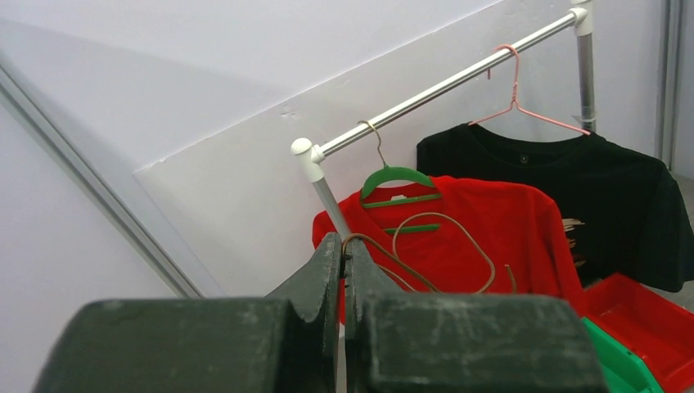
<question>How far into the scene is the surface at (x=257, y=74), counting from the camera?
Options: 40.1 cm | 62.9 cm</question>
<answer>62.9 cm</answer>
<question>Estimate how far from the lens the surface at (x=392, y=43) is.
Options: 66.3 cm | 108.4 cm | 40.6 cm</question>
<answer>66.3 cm</answer>
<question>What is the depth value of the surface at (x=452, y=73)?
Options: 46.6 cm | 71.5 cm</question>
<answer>71.5 cm</answer>
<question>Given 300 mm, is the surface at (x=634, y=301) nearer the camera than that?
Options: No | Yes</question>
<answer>No</answer>
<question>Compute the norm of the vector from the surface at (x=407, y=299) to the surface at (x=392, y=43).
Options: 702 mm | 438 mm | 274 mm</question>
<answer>702 mm</answer>
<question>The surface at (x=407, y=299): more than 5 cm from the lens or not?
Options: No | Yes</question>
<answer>No</answer>
